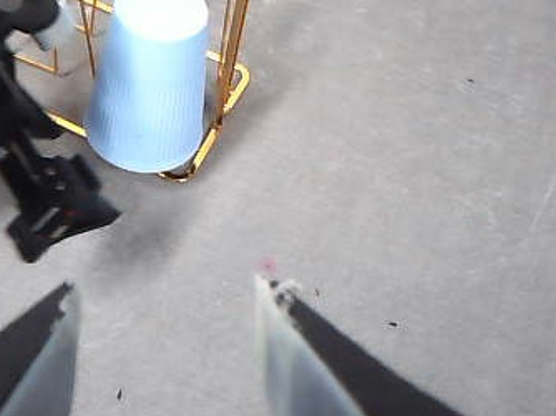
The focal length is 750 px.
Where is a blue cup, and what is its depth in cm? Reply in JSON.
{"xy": [145, 105], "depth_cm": 45.4}
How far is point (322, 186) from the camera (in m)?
0.55
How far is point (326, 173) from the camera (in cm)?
56.1
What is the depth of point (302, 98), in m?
0.60
